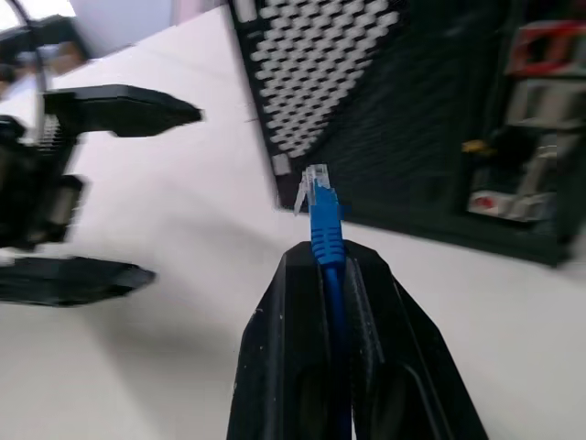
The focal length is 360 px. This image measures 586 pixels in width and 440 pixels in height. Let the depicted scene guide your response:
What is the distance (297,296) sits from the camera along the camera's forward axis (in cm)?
6.7

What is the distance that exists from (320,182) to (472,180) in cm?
13.9

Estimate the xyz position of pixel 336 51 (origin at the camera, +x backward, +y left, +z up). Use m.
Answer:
(-0.182, -0.024, 0.086)

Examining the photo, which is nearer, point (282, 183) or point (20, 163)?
point (20, 163)

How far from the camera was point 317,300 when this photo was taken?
0.218ft

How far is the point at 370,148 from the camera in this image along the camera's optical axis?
215mm

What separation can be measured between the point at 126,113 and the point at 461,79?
0.166m

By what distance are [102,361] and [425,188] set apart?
21.9 centimetres

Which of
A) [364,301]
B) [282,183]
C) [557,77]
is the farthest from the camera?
[282,183]

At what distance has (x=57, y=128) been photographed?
184 millimetres

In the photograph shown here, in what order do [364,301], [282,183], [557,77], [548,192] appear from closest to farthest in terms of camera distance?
1. [364,301]
2. [557,77]
3. [548,192]
4. [282,183]

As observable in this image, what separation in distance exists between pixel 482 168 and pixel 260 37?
138 millimetres

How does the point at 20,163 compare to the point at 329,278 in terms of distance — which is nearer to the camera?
the point at 329,278

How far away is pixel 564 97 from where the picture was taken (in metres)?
0.155

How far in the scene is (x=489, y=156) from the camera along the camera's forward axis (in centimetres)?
18.9

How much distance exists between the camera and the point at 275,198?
29.3 centimetres

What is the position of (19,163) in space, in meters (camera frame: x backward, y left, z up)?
(-0.171, 0.129, 0.028)

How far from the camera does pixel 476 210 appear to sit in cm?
21.4

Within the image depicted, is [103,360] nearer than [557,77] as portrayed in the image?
No

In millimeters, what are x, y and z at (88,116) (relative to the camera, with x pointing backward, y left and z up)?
(-186, 104, 54)

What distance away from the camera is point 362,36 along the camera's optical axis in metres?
0.172

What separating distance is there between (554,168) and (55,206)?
0.838 ft

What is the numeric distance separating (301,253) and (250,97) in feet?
0.527
